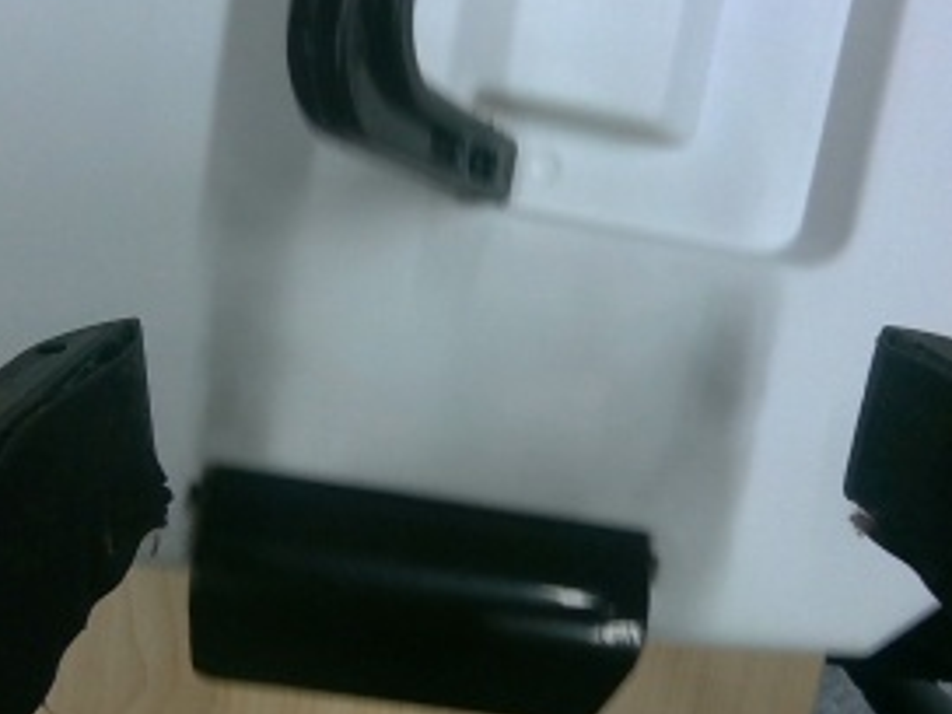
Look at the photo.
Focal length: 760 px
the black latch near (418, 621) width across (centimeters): 3
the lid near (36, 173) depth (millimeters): 124
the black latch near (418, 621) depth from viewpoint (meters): 0.12
